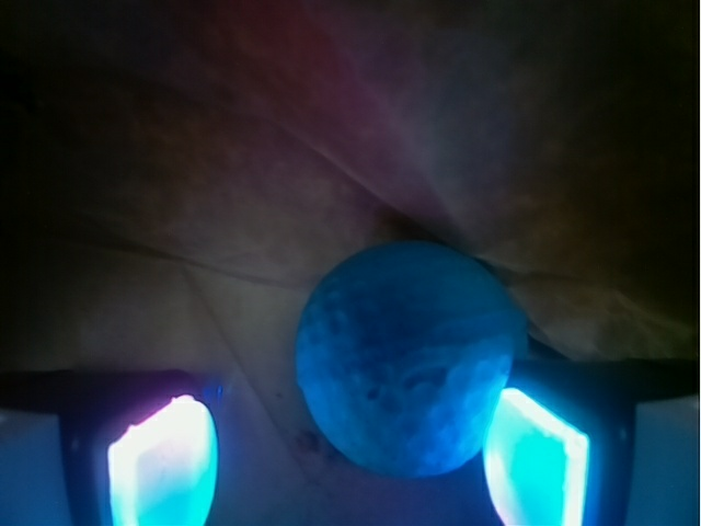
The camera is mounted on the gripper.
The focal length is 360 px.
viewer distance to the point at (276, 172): 6.9 cm
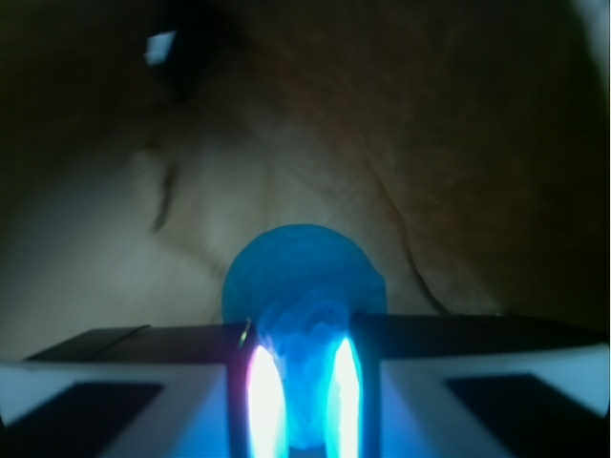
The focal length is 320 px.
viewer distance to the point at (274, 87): 11.9 cm
